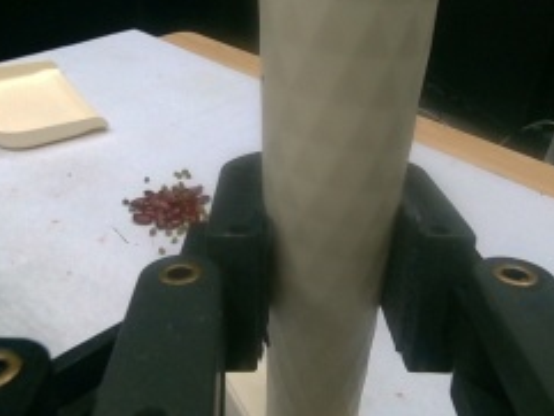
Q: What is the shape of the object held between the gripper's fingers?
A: It is roughly cylindrical.
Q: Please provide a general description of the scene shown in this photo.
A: A dark gripper holds a cream-coloured, upright object with a faceted diamond pattern above a pale table. A small pile of dark red and greenish bean-like pieces lies on the table, and a cream dustpan-like tray is partly visible at the left. The background beyond the table is dark.
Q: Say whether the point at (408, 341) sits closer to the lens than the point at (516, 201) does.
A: yes
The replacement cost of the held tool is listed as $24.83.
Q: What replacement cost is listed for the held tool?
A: $24.83
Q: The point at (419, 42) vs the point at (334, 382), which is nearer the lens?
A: point at (419, 42)
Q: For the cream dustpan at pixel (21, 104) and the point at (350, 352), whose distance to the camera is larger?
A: cream dustpan at pixel (21, 104)
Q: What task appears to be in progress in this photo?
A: It appears that a robot is preparing to sweep up a small pile of scattered pieces.
